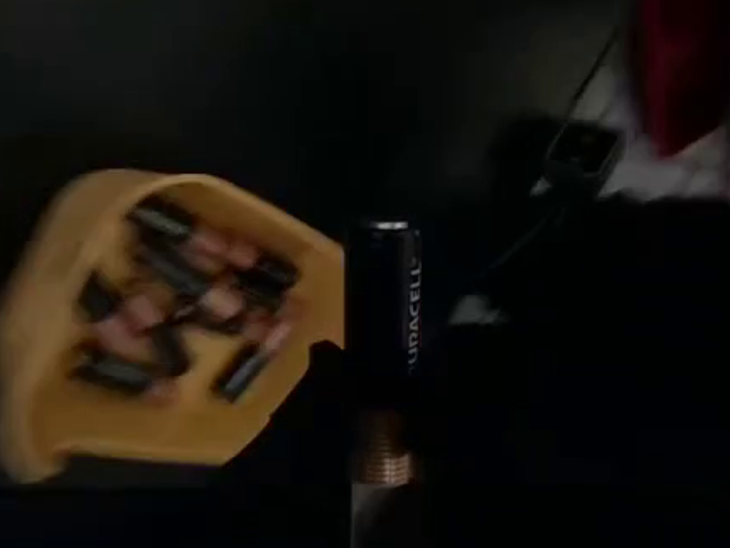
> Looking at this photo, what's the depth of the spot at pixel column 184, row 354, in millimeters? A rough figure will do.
233 mm.
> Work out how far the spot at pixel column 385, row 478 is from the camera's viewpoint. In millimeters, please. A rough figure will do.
94 mm.
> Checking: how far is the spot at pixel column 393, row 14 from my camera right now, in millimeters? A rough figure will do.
279 mm.
